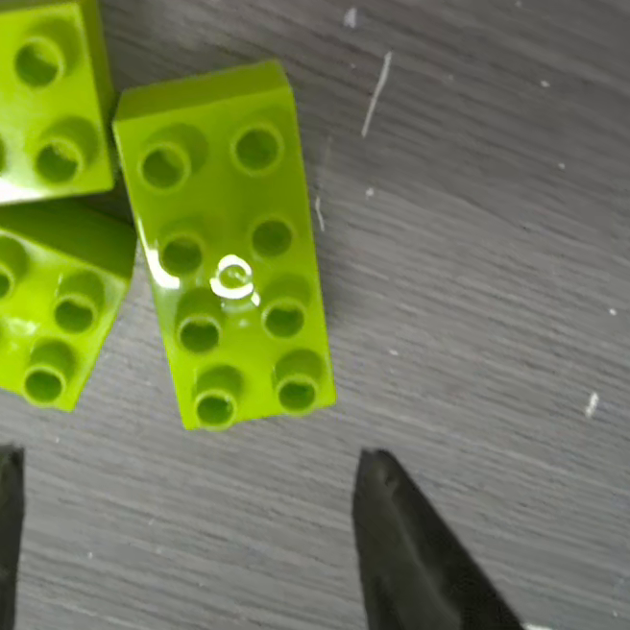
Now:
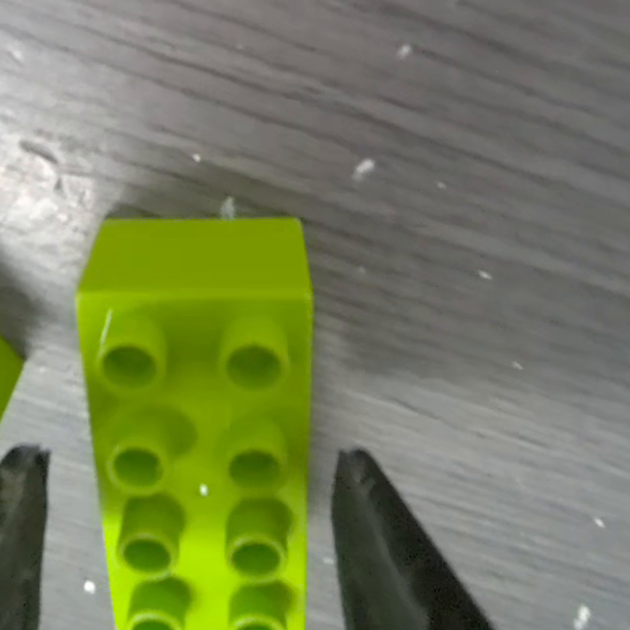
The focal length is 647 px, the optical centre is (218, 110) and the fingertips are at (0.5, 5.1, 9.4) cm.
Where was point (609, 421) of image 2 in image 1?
[627, 217]
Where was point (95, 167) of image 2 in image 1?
out of view
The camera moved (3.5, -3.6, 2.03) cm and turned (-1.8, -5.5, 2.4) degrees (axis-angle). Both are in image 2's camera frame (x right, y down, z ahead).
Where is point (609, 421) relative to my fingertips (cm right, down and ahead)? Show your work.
Same point in image 1: (627, 217)
Lens distortion: small
With the camera's turn undone = (627, 217) rotated by (1.8, 5.5, -2.4) degrees = (722, 183)
Shift in y = 183 - 421 = -238 px
Pixels from centre = 183 - 110 = 73 px
Depth = (focal length × move down - pixels from centre × move ahead) / shift = (647 × (-3.6) - 73 × 2.03) / (-238) = (-2329.2 - 148.19) / (-238) = -2477.39 / (-238) = 10.4 cm
Right of the camera ≈ 6.3 cm
Down from the camera ≈ 4.7 cm
Offset = (right, down, depth) - fingertips = (6.3, 4.7, 10.4) - (0.5, 5.1, 9.4) = (5.8, -0.4, 1.0) cm
Would the fingertips close on that exact spot? no
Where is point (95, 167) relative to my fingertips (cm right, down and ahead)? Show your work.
Same point in image 1: out of view, so can't triangulate
Depth by eye ≈ 9.9 cm
Right of the camera = (x - centre x) × depth / focal length = (95 - 218) × 9.9 / 647 = -1.9 cm
Down from the camera = (y - centre y) × depth / focal length = (167 - 110) × 9.9 / 647 = 0.9 cm
Offset = (right, down, depth) - fingertips = (-1.9, 0.9, 9.9) - (0.5, 5.1, 9.4) = (-2.4, -4.2, 0.5) cm
Would the fingertips close on that exact spot? no
